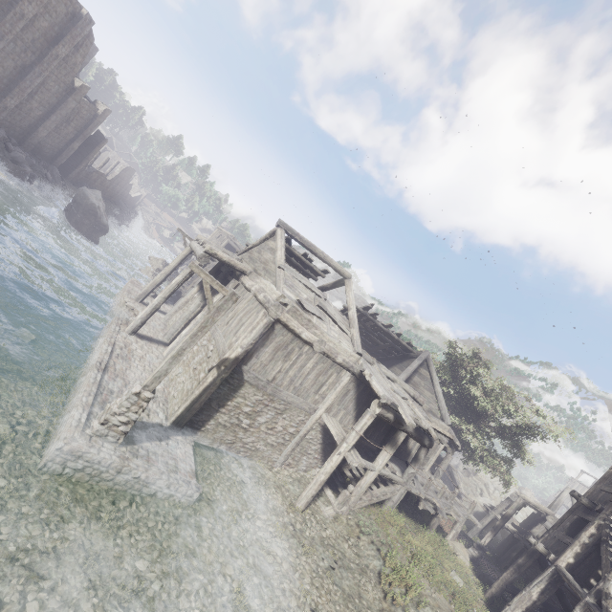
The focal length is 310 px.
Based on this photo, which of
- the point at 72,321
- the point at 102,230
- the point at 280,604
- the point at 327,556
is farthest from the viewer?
the point at 102,230

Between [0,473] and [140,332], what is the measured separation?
29.7 feet

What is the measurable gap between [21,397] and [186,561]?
6.17 m

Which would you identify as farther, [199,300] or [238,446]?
[199,300]

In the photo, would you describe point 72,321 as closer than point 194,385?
No

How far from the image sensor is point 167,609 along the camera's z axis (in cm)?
607

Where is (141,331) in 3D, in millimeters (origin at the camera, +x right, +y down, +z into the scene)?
(-8103, 1245, 15031)

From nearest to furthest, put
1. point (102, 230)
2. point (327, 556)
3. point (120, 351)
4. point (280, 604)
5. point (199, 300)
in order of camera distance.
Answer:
point (280, 604)
point (327, 556)
point (120, 351)
point (199, 300)
point (102, 230)

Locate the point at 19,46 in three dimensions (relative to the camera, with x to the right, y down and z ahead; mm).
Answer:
(-21336, -19342, 22797)

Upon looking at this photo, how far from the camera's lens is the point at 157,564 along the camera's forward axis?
6.71m

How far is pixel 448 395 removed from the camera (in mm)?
26547

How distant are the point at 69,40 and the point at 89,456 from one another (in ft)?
112

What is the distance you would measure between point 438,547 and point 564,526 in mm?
5409

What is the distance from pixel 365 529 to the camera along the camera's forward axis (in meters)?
12.3

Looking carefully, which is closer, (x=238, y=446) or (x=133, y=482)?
(x=133, y=482)

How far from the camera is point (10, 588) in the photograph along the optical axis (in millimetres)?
4918

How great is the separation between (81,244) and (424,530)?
3091 centimetres

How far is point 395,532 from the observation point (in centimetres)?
1286

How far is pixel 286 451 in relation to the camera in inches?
524

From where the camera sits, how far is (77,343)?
12469mm

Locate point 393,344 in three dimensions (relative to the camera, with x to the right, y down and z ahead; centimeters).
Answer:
(632, 280, 2211)

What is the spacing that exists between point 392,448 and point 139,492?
9.38 metres

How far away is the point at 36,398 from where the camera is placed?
8.63 m
